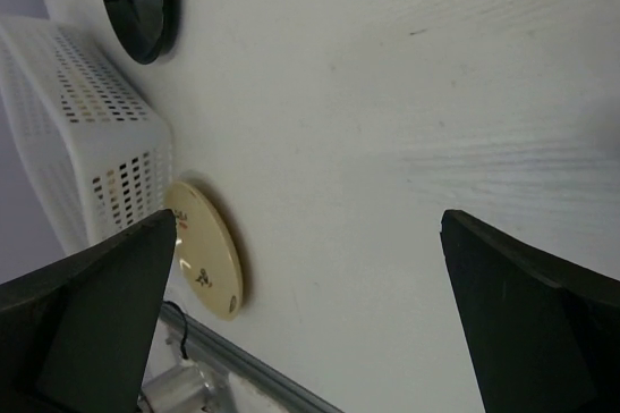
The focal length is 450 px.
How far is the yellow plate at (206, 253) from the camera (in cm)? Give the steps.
Actual size ≈ 14.7 cm
Edges: (172, 185), (236, 314)
Apparent size = √((236 − 172)² + (314 − 185)²) = 144 px
Distance = focal length × actual size ÷ apparent size = 450 × 14.7 ÷ 144 = 45.9 cm
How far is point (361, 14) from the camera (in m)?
0.230
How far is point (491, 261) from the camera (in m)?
0.108
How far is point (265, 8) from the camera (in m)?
0.289
